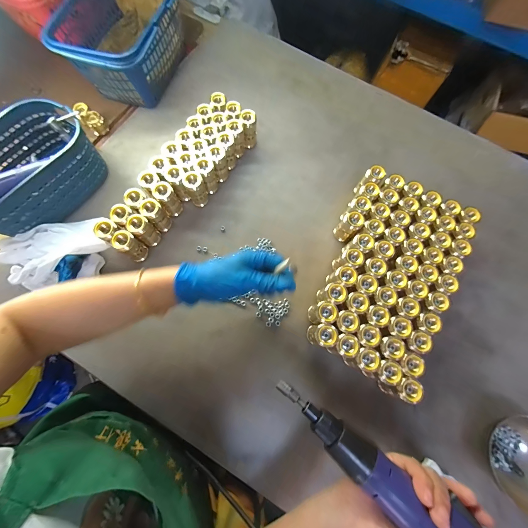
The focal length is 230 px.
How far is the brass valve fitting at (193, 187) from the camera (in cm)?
41.1
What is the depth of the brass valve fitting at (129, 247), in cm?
38.0
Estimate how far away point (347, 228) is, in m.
0.390
